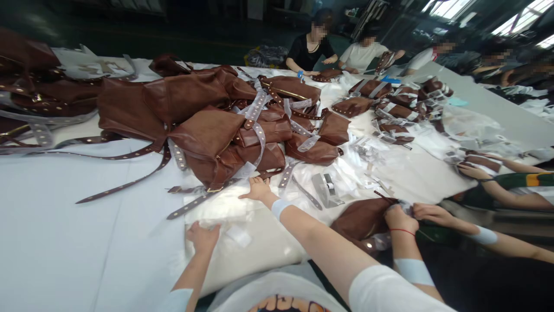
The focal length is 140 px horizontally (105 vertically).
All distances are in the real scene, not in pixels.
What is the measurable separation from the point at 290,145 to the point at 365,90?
3.976ft

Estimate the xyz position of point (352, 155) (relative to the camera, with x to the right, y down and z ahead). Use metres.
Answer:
(0.453, -0.009, 0.882)

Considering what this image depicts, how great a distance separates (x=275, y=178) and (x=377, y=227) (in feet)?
1.56

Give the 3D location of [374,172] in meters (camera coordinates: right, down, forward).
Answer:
(0.578, 0.133, 0.860)

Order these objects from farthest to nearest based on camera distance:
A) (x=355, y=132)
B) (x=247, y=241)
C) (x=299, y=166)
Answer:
1. (x=355, y=132)
2. (x=299, y=166)
3. (x=247, y=241)

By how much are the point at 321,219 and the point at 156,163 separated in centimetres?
80.1

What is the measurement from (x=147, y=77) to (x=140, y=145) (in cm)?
91.2

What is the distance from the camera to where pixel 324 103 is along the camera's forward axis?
52.06 inches

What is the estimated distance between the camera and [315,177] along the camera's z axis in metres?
0.71

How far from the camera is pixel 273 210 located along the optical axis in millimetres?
412

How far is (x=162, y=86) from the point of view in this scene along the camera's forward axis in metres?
0.49

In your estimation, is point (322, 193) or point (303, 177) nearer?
point (322, 193)

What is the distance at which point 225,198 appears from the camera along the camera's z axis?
576mm

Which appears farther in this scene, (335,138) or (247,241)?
(335,138)

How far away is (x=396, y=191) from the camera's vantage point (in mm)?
812

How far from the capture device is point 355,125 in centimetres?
112.6

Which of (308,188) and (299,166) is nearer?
(308,188)

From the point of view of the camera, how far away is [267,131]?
65.5 centimetres

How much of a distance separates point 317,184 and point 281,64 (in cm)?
257.6

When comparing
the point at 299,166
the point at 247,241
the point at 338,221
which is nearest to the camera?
the point at 247,241

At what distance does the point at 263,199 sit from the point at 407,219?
45.4 centimetres

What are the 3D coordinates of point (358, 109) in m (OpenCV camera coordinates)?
(0.602, -0.500, 1.083)

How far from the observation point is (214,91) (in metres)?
0.61
